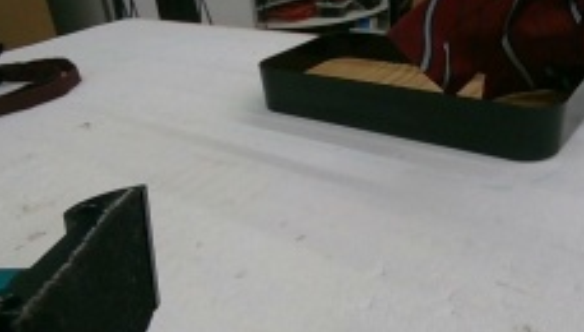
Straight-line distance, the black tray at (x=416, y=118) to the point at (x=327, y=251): 0.113 metres.
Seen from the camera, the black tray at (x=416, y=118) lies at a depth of 0.306 metres.
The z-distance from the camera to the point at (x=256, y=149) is 0.328 metres.
